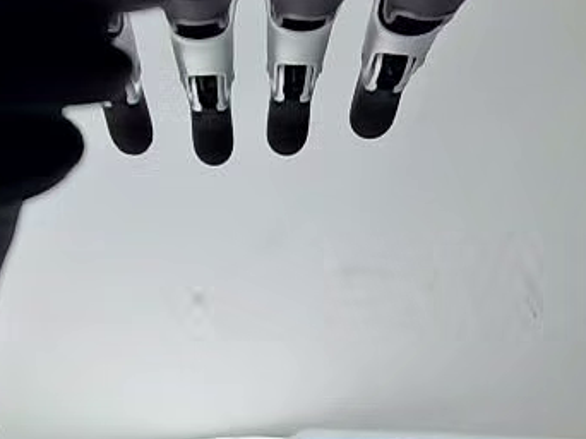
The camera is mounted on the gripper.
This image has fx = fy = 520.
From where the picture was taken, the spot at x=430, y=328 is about 56.9 cm away.
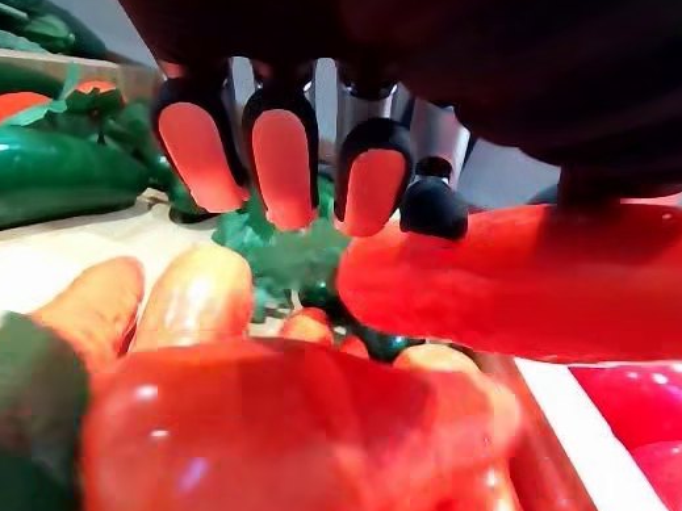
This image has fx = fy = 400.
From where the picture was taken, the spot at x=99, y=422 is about 7.3 cm away.
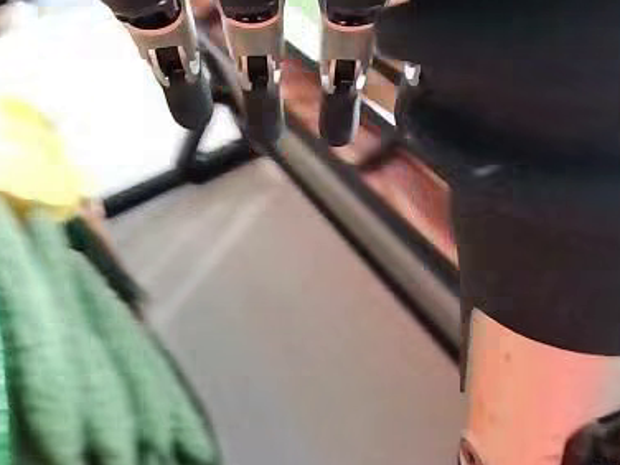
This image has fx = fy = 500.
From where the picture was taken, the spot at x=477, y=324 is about 9.1 cm away.
